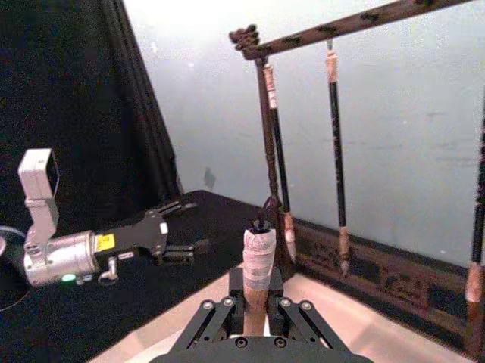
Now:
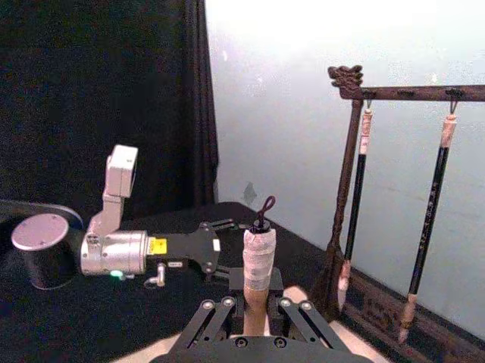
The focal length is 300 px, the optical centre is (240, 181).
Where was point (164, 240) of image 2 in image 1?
[111, 235]
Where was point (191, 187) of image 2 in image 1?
[153, 186]
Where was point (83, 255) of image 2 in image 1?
[28, 267]
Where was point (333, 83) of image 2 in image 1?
[236, 47]
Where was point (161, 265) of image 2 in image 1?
[111, 259]
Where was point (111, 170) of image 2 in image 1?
[22, 174]
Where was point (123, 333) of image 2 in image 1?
[95, 335]
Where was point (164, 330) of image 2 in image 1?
[135, 322]
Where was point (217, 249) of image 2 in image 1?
[165, 231]
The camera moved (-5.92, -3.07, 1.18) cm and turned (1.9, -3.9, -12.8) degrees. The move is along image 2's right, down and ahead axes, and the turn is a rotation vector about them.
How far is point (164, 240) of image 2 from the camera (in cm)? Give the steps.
In image 1: (111, 235)
Lens distortion: small
With the camera's turn undone = (111, 235) rotated by (-1.9, 3.9, 12.8) degrees = (124, 217)
Disparity in x = 124 - 164 = -40 px
Pixels from centre = 124 - 240 = -116 px
Depth = (focal length * move right - pixels from centre * move ahead) / disparity = (300 * (-5.92) - (-116) * 1.18) / (-40) = (-1776 - (-136.88)) / (-40) = -1639.12 / (-40) = 41.0 cm
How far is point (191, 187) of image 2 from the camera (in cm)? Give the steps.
In image 1: (153, 186)
Lens distortion: small
With the camera's turn undone = (153, 186) rotated by (-1.9, 3.9, 12.8) degrees = (175, 179)
Disparity in x = 175 - 191 = -16 px
Pixels from centre = 175 - 240 = -65 px
Depth = (focal length * move right - pixels from centre * move ahead) / disparity = (300 * (-5.92) - (-65) * 1.18) / (-16) = (-1776 - (-76.7)) / (-16) = -1699.3 / (-16) = 106.2 cm
